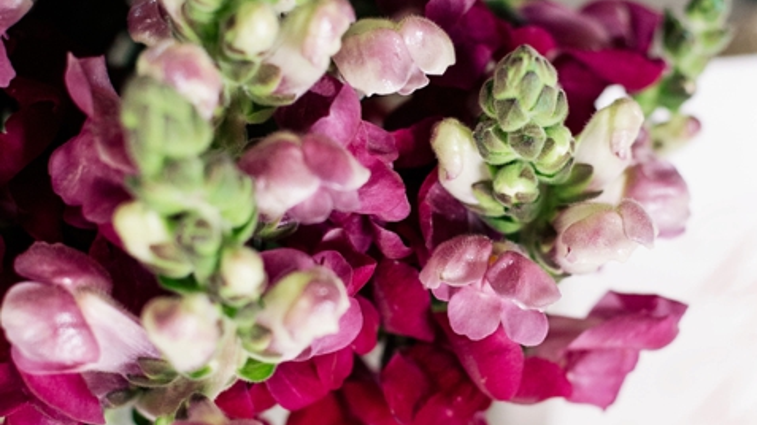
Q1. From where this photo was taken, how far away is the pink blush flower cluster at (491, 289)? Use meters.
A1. ~0.402 meters

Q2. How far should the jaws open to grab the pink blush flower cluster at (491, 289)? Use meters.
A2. ~0.023 meters

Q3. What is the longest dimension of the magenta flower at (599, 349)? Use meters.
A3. ~0.036 meters

